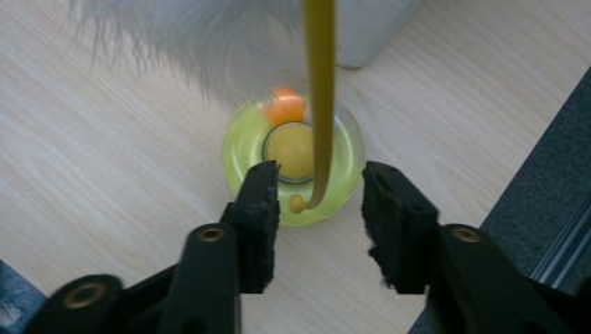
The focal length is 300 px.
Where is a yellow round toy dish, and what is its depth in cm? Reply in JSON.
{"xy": [251, 128], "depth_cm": 17.9}
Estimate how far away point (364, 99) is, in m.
0.241
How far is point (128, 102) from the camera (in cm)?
22.5
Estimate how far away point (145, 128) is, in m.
0.224
